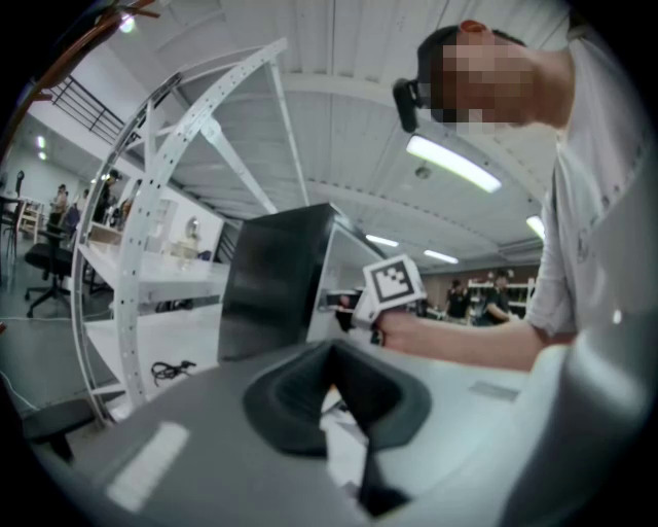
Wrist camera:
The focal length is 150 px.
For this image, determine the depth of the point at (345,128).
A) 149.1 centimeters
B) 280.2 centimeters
A) 149.1 centimeters
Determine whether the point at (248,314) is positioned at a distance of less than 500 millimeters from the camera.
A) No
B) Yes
B) Yes
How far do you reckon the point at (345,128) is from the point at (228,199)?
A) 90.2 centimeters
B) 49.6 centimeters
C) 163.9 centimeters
C) 163.9 centimeters
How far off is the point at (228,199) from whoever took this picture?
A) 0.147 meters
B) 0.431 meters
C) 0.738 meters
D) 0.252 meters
C) 0.738 meters
